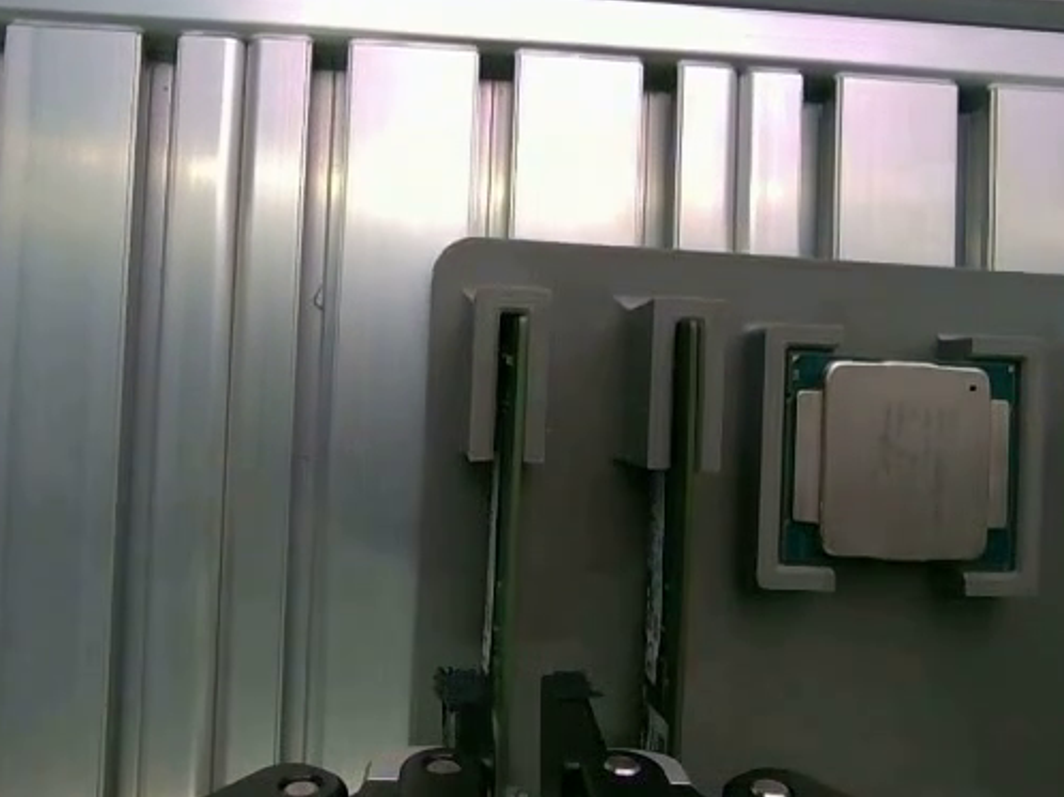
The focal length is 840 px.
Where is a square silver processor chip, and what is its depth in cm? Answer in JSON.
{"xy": [906, 426], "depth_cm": 18.2}
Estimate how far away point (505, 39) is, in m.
0.203
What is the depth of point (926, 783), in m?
0.194
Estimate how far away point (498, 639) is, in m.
0.175
